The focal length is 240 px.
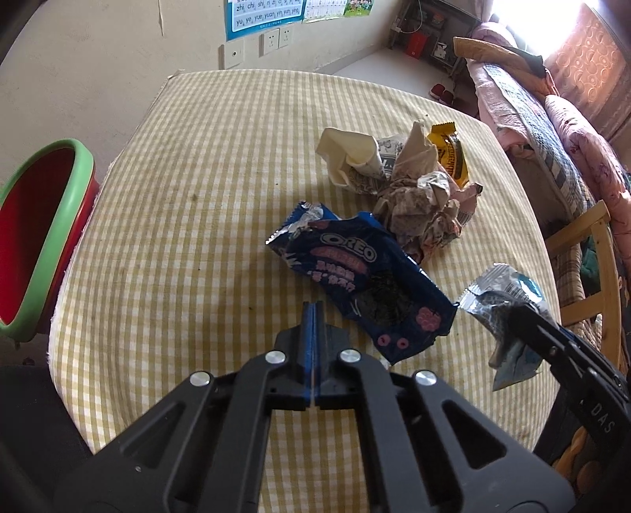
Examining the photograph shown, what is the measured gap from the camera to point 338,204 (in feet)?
0.630

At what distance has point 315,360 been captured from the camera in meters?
0.080

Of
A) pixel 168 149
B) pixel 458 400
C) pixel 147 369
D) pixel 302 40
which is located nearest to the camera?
pixel 458 400

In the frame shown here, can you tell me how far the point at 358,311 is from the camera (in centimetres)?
14.2

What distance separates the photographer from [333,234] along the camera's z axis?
13.1 cm

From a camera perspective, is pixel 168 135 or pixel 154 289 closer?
pixel 154 289

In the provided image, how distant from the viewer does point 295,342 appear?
8.9cm

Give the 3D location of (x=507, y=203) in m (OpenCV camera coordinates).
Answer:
(0.253, -0.058, 0.240)

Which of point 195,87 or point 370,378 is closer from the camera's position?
point 370,378

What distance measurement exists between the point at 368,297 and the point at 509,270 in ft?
0.349

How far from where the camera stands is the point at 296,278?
0.162m

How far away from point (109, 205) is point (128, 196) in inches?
0.86

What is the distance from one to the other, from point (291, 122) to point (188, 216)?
0.142 meters

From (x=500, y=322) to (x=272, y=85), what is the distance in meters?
0.335

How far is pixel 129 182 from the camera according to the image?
0.172 meters

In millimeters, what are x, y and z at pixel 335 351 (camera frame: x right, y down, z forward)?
(8, 38, 83)

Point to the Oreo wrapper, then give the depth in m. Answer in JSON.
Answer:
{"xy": [367, 276], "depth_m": 0.136}

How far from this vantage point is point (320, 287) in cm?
16.1

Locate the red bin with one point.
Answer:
(36, 225)
